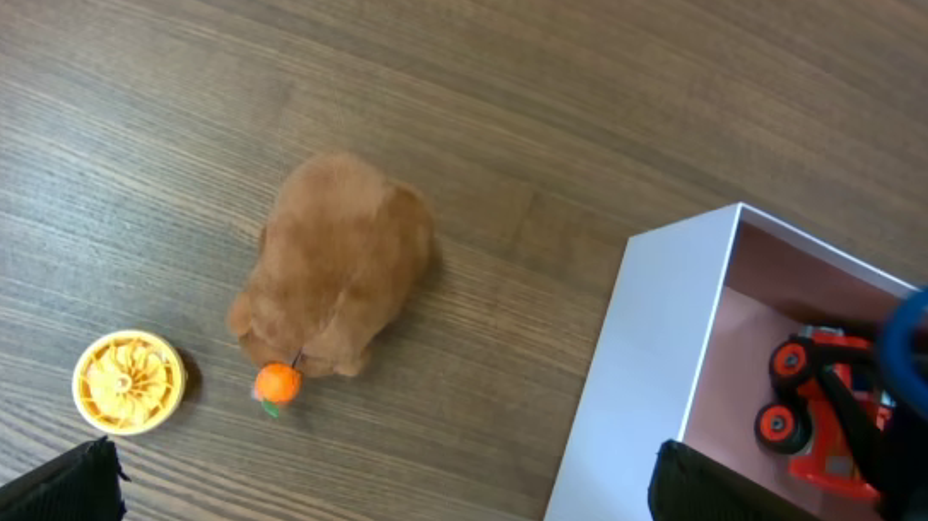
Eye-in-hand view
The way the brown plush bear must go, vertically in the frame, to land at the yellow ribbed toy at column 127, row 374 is down.
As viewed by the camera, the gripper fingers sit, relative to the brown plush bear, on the right.
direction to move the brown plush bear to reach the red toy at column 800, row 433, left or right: right
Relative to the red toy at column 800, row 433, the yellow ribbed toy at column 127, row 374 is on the left in the image.
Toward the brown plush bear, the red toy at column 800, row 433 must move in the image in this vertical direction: up.
